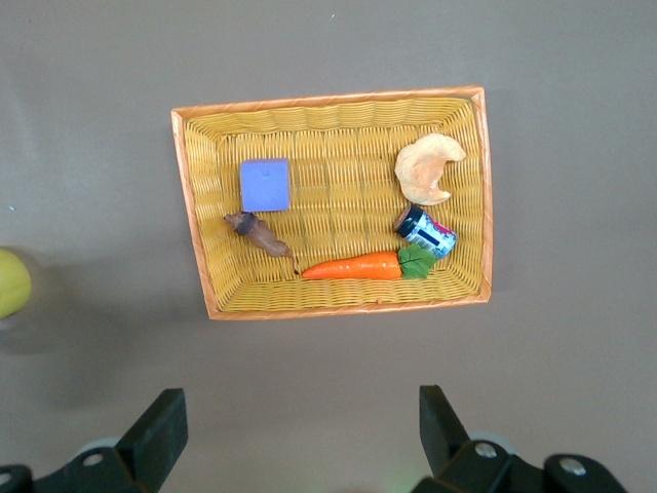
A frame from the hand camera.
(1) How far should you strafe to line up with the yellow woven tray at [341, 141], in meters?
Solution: right: 0.029 meters
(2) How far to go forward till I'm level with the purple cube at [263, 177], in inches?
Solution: about 14.2 inches
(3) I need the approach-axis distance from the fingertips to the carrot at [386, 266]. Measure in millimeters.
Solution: about 391 millimeters
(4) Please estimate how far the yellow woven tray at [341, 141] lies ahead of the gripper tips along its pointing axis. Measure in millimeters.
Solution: about 407 millimeters
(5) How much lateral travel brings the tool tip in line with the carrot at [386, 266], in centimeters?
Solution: right: 9.2 centimeters
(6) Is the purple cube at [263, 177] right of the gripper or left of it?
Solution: left
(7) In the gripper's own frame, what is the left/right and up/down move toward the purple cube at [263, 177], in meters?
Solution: left: 0.072 meters, then up: 0.110 meters
